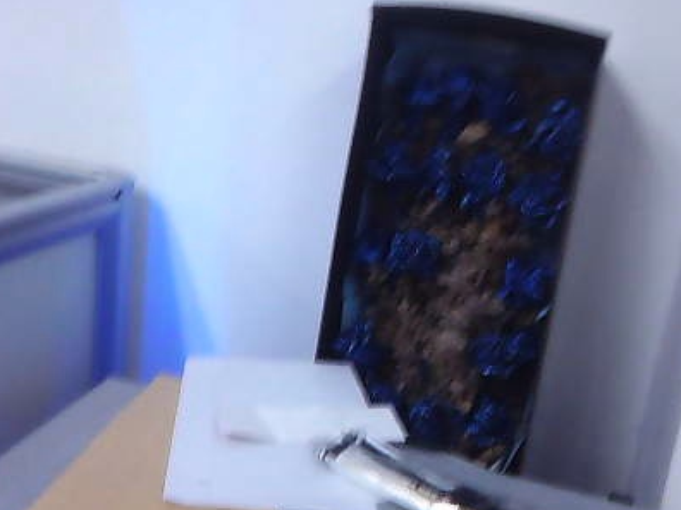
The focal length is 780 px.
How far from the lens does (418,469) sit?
0.562 meters

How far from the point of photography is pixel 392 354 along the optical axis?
0.747m

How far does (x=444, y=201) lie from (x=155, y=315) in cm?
42.1

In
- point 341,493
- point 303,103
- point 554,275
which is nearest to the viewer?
point 341,493

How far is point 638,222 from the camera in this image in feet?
2.519

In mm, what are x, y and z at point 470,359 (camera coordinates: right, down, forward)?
(120, 97, 719)

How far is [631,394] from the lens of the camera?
32.03 inches

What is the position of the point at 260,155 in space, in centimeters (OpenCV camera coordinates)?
(-9.0, -11.2, 87.9)

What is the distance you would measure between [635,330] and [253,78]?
0.487 m

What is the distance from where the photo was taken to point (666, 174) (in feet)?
2.455

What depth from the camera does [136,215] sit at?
0.937m

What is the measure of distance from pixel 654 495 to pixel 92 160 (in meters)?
0.707

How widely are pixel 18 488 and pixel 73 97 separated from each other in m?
0.553

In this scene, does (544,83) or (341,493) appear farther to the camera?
(544,83)

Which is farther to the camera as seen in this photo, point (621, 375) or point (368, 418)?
point (621, 375)

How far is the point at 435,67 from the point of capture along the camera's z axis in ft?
2.457

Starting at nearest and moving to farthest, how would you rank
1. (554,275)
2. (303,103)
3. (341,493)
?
(341,493)
(554,275)
(303,103)

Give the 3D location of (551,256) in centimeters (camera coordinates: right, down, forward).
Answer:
(19.3, 0.2, 70.7)

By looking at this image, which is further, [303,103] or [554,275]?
[303,103]

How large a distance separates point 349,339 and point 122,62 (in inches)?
16.79

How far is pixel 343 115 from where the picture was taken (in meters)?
0.837

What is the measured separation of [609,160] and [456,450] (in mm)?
319

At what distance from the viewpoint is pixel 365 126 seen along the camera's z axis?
2.345 feet
